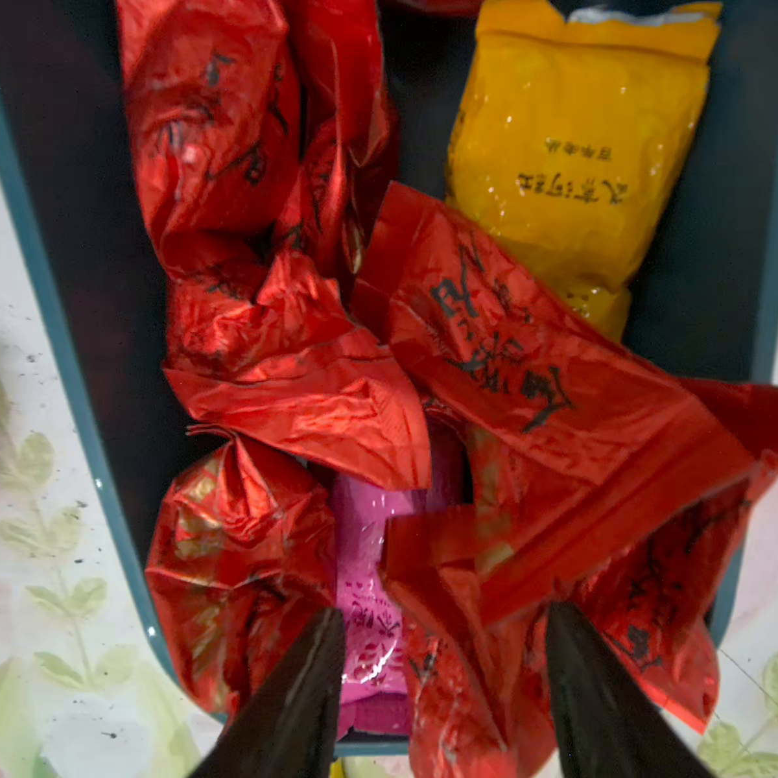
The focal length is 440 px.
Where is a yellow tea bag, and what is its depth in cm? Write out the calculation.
Position in the image: (583, 95)
Opposite edges: (456, 124), (678, 173)
Size in the image = √((678 − 456)² + (173 − 124)²) = 227 px
True size ≈ 5.7 cm
Depth = focal length × true size ÷ size in the image = 440 × 5.7 ÷ 227 = 11.0 cm
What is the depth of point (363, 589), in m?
0.14
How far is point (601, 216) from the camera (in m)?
0.11
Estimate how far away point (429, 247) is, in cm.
10.7
